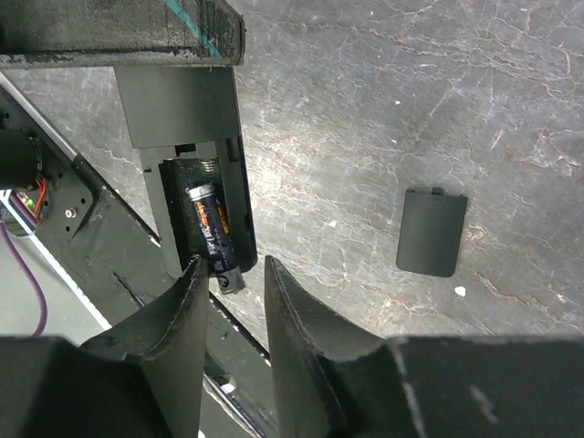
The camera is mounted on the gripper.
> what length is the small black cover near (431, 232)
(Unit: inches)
About 2.4 in.
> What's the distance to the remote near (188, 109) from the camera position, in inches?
About 5.0 in.
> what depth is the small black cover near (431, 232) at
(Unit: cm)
About 26.7 cm.
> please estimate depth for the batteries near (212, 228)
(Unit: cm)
About 14.4 cm.
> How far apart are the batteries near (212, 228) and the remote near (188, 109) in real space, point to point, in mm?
About 43 mm.
